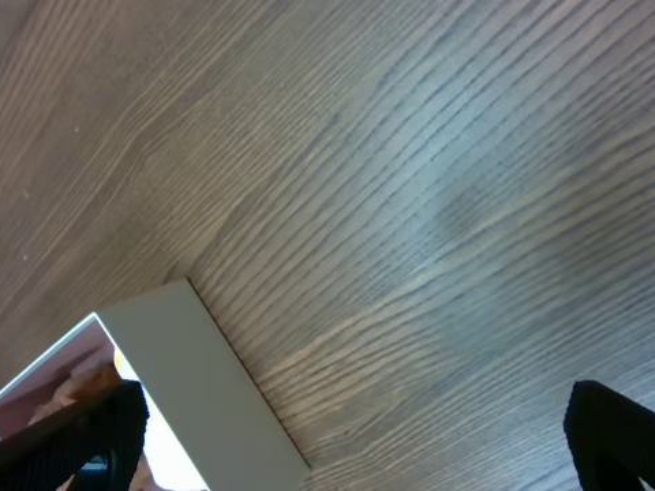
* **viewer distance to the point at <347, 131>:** 306 mm.
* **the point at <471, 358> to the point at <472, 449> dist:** 70 mm.
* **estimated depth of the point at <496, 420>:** 303 mm.
